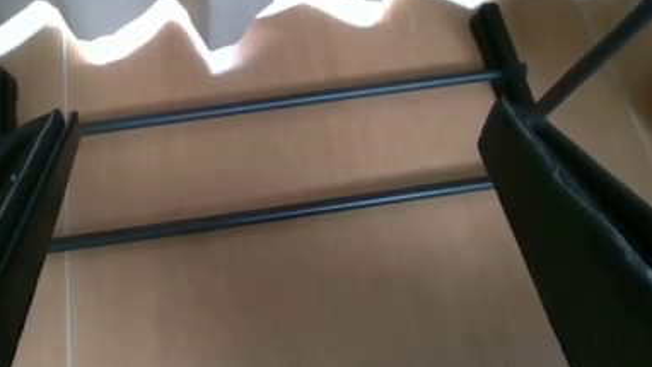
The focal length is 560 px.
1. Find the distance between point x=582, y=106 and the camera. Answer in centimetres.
Approximately 89.0 centimetres.
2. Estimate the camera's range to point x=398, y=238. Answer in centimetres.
Approximately 77.9 centimetres.
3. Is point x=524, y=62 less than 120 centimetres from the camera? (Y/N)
Y.
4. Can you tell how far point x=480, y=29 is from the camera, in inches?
Approximately 35.6 inches.
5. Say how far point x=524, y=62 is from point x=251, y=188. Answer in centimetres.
Approximately 47.2 centimetres.
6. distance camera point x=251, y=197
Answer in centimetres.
Approximately 77.0 centimetres.
